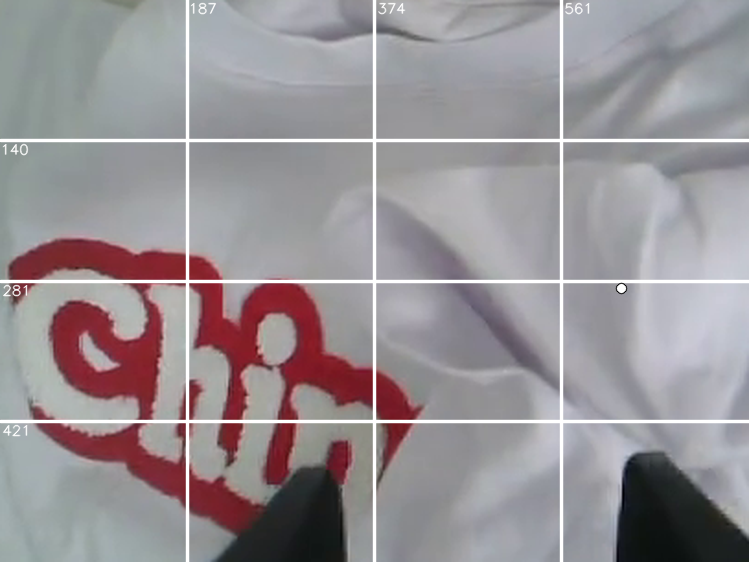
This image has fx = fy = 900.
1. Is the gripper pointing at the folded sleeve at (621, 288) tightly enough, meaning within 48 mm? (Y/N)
Y
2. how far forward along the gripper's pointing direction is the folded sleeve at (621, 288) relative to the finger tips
61 mm
